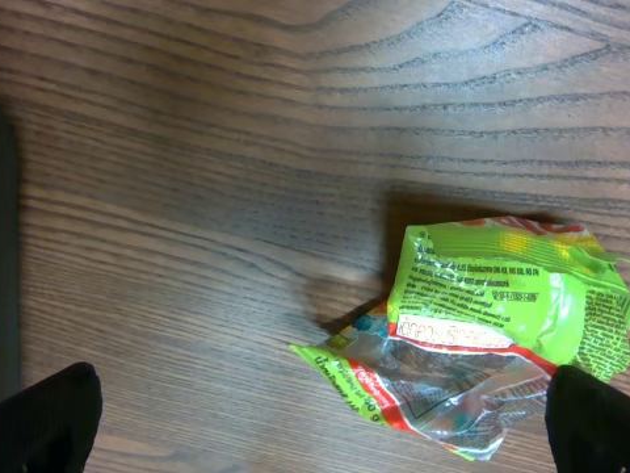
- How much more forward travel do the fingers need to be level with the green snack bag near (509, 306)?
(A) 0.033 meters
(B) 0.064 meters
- B
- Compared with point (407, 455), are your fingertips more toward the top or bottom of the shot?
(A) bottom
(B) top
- B
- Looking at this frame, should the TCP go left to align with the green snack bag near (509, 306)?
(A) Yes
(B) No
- B
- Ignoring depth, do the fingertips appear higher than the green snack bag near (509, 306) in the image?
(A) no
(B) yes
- A
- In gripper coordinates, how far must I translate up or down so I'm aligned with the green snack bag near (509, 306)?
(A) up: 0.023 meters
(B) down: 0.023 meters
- B
